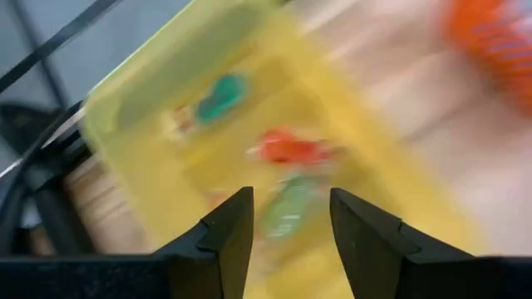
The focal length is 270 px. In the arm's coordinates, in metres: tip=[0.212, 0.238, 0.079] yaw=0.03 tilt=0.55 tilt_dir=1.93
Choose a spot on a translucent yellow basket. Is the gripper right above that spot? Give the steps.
Translucent yellow basket: pixel (228, 36)
Where the gripper would land: (305, 197)
Gap right in the image: about -0.048 m
Gap up in the image: about 0.108 m
Image right, in the arm's axes = (cos(yaw), sin(yaw)) = (cos(0.03), sin(0.03)) = (1.000, 0.030)
Image up, in the arm's axes = (-sin(yaw), cos(yaw)) = (-0.030, 1.000)
Move = gap right * image right + gap up * image up = -0.048 * (1.000, 0.030) + 0.108 * (-0.030, 1.000) = (-0.051, 0.107) m
Target = tip + move = (0.212, 0.238) + (-0.051, 0.107) = (0.161, 0.345) m
Distance to move = sqrt((-0.051)^2 + 0.107^2) = 0.119 m
Lined up (within 0.02 m)? 0.119 >= 0.02, so no
